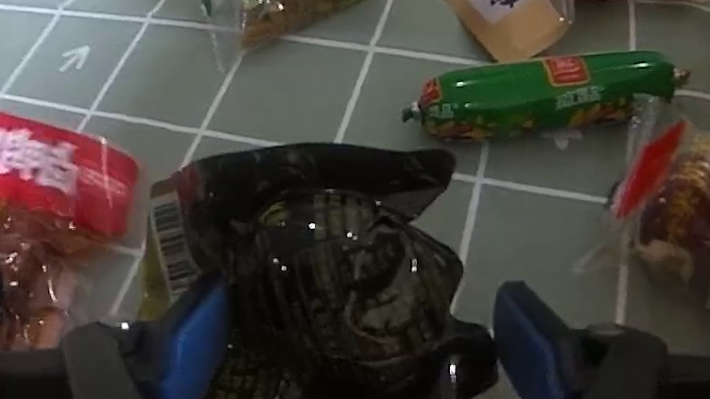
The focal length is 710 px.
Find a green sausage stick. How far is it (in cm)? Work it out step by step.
Pixel: (551, 93)
Endpoints: (540, 58), (549, 130)
Size in the image = √((549 − 540)² + (130 − 58)²) = 73 px
Real size ≈ 2.3 cm
Depth = focal length × real size / size in the image = 710 × 2.3 / 73 = 22.4 cm
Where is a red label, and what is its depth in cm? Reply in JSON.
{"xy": [36, 165], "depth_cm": 19.9}
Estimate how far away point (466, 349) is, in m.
0.128
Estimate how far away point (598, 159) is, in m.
0.220
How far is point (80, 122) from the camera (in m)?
0.248
